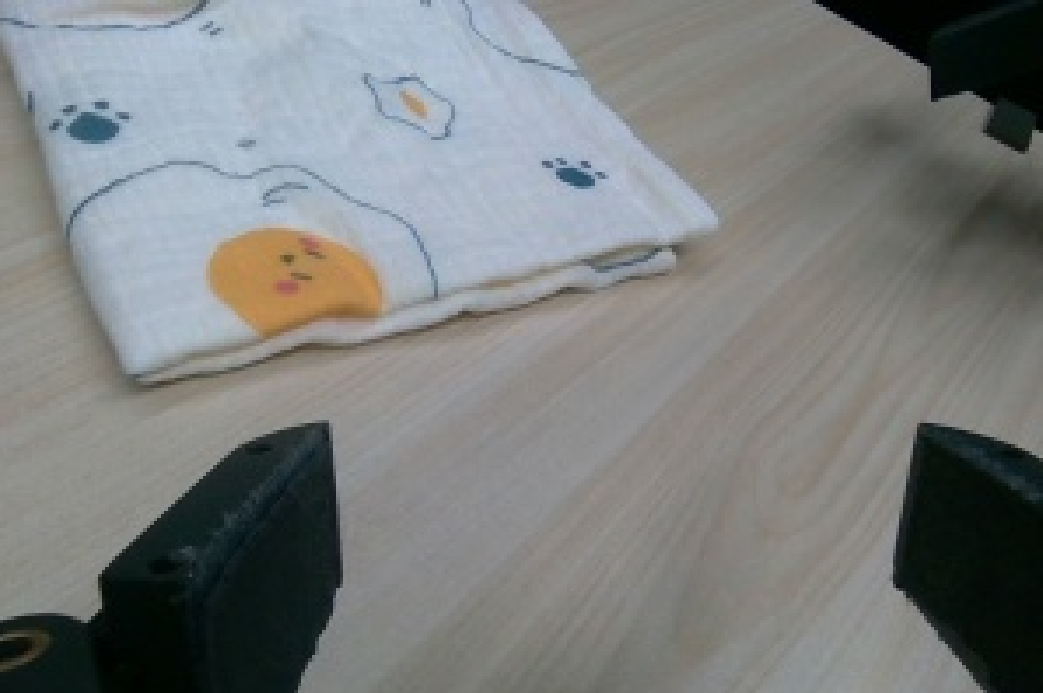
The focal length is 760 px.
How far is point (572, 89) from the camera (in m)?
0.237
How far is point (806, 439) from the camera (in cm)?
19.0
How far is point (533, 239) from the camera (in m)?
0.193
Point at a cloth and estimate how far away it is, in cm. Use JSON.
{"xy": [320, 159], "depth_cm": 18.9}
